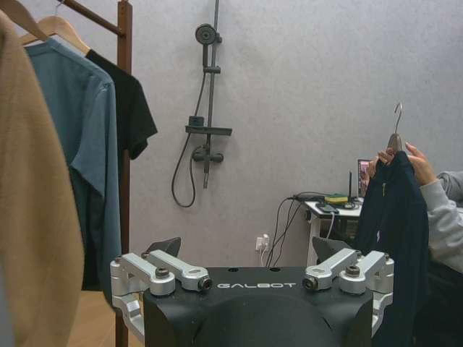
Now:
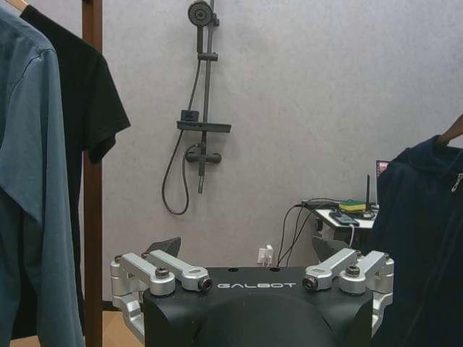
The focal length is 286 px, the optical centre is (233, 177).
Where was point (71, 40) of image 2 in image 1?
[116, 70]
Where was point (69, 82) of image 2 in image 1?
[117, 101]
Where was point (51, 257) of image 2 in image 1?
[109, 223]
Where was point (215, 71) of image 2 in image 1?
[218, 82]
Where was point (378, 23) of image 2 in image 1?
[360, 40]
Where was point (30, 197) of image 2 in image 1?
[97, 182]
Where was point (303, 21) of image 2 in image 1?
[295, 38]
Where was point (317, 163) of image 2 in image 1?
[307, 161]
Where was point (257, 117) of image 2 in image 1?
[254, 122]
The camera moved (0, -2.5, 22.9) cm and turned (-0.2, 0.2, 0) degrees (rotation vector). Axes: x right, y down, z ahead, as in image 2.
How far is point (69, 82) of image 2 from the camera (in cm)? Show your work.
Same point in image 1: (117, 101)
Lens distortion: small
With the camera's turn undone = (117, 101) rotated by (0.2, -0.2, 0) degrees = (116, 100)
Disparity in x = 116 - 69 = 47 px
Pixels from centre = 116 - 233 = -117 px
Depth = (focal length * move right - pixels from centre * move ahead) / disparity = (286 * 0 - (-117) * 22.9) / 47 = (0 - (-2679.3)) / 47 = 2679.3 / 47 = 57.0 cm
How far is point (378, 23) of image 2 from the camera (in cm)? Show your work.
Same point in image 1: (360, 40)
Lens distortion: small
With the camera's turn undone = (360, 40) rotated by (0.2, -0.2, 0) degrees = (359, 39)
Disparity in x = 359 - 378 = -19 px
Pixels from centre = 359 - 233 = 126 px
Depth = (focal length * move right - pixels from centre * move ahead) / disparity = (286 * 0 - 126 * 22.9) / (-19) = (0 - 2885.4) / (-19) = -2885.4 / (-19) = 151.9 cm
